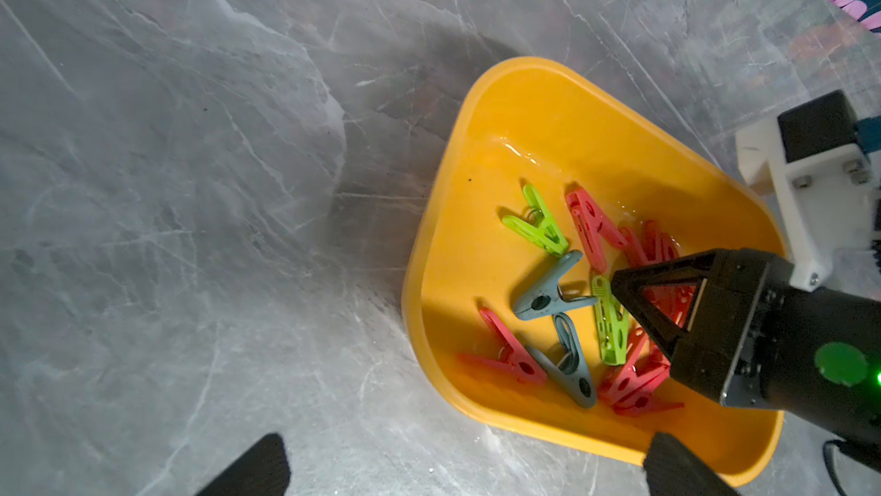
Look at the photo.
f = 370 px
[request] teleop check: sideways distance from claw to the green clothespin at (611, 317), in m?
[reply] right by 0.091
[request] Is my hand nearer to the red clothespin at (593, 222) or to the grey-blue clothespin at (541, 301)?
[reply] grey-blue clothespin
[request] How much does the wrist need to advance for the fingertips to be even with the green clothespin at (611, 317), in m?
[reply] 0.138
